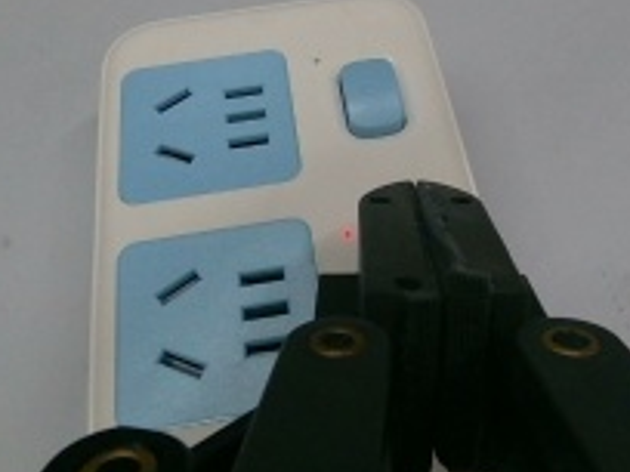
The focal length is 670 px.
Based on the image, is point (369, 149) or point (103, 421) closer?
point (103, 421)

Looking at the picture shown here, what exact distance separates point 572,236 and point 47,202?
123 millimetres

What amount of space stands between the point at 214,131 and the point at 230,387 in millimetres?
52

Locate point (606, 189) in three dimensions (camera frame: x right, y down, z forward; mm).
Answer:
(68, -11, 150)

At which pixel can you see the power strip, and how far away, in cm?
(270, 158), 12.9 cm

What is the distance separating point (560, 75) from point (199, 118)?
0.308 ft

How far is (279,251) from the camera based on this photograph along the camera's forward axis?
11.9 centimetres

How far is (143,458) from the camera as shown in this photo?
0.204ft

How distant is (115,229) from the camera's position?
0.407ft

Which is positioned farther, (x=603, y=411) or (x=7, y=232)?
(x=7, y=232)

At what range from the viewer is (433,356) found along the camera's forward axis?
78mm

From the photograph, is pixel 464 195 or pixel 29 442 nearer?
pixel 464 195

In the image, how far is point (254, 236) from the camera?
4.74 inches

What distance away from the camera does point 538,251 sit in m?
0.145

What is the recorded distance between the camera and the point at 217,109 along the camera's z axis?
136 millimetres

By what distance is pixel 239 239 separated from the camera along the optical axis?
12.0cm

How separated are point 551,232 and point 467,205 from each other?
0.193 feet

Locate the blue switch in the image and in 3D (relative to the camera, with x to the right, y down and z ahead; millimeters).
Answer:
(369, 100), at (11, -27, 131)

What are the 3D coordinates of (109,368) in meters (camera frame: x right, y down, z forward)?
(-0.033, 0.021, 0.111)
